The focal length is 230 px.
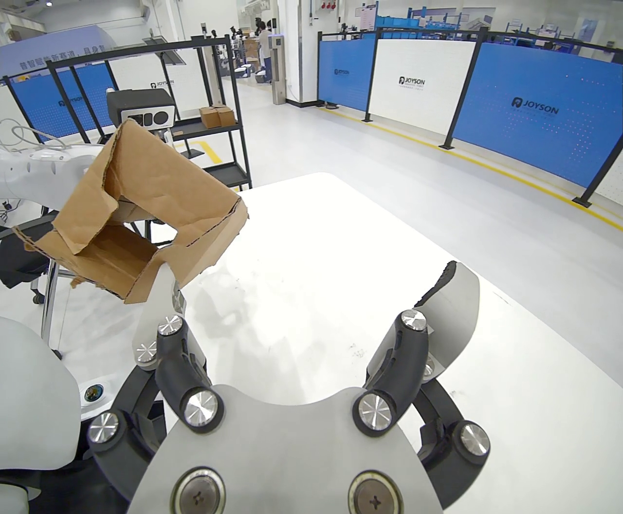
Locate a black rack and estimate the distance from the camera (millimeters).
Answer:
(214, 121), 1349 millimeters

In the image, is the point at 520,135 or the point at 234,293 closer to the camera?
the point at 234,293

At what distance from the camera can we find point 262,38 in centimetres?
413.4

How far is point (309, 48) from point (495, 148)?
3307 mm

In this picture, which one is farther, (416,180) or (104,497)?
(416,180)

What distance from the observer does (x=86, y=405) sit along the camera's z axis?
0.603 metres

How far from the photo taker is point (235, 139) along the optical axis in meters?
2.939

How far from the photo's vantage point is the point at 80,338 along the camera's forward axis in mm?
1132

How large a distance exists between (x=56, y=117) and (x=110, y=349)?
11.988ft

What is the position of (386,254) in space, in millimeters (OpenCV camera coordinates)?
(200, -2, 506)

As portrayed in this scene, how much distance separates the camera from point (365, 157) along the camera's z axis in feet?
8.200

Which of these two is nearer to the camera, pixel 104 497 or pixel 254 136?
pixel 104 497

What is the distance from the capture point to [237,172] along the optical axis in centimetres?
155.7

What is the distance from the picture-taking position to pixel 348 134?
3103 millimetres

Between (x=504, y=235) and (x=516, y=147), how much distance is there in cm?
130.0

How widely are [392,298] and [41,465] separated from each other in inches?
21.19

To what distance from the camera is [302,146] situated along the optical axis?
2.799 meters

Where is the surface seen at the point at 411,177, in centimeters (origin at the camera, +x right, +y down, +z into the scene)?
(110.1, -72.9, 212.5)
